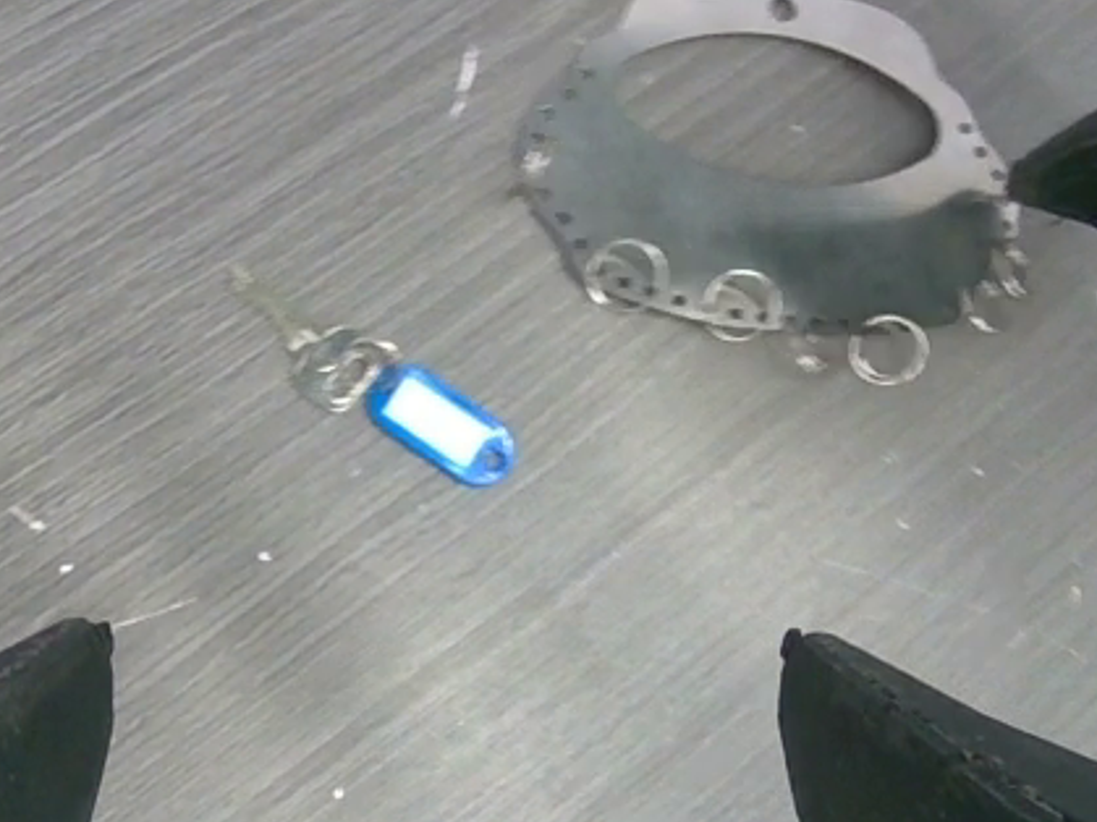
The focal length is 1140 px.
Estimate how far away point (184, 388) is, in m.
0.331
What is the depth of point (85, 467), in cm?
32.4
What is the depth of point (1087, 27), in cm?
40.4
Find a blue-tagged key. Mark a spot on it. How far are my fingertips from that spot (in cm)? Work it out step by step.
Where the fingertips would meet: at (441, 643), depth ~ 14.9 cm
Blue-tagged key: at (425, 414), depth ~ 33.9 cm
Ahead = object depth - fingertip depth = 33.9 - 14.9 = 19.0 cm
Right of the fingertips ~ -0.8 cm
Down from the fingertips ~ -4.6 cm
Straight-line distance = sqrt(ahead**2 + right**2 + down**2) = sqrt(19.0**2 + (-0.8)**2 + (-4.6)**2) = 19.6 cm
